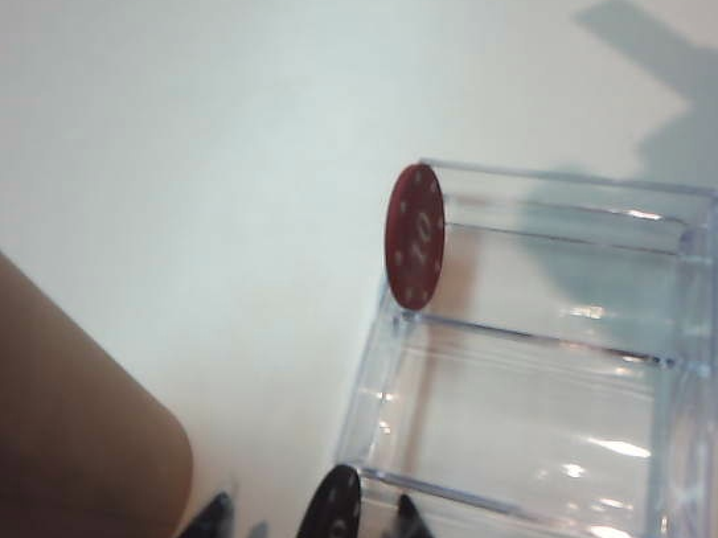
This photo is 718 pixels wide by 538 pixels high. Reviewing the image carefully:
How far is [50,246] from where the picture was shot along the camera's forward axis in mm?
203

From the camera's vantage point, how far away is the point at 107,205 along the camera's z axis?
0.208 metres

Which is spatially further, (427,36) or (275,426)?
(427,36)

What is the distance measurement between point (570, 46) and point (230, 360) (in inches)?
6.10

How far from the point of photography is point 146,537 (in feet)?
0.447

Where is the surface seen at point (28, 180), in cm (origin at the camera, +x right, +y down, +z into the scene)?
(-11.9, -3.2, 22.0)

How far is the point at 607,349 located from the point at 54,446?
0.418 feet

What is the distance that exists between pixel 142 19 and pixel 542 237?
0.191 metres

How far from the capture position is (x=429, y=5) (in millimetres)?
231

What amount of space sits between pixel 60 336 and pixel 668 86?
0.620 ft

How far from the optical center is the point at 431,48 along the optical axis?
0.721 feet

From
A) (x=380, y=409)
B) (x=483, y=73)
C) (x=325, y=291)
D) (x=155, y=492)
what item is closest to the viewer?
(x=155, y=492)

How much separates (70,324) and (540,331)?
113 mm

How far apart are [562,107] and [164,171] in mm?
136

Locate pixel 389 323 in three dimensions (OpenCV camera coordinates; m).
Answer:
(0.009, 0.015, 0.168)

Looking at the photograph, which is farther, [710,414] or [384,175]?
[384,175]

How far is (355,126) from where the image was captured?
207mm

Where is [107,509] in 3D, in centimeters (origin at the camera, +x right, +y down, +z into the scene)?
(-4.8, 4.6, 11.5)

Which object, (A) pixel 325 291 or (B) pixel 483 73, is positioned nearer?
(A) pixel 325 291

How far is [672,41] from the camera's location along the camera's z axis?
0.664 ft

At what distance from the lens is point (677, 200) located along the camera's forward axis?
17.3cm

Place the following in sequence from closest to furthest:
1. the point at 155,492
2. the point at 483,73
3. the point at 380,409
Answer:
the point at 155,492 → the point at 380,409 → the point at 483,73

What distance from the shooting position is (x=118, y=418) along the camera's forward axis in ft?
0.392
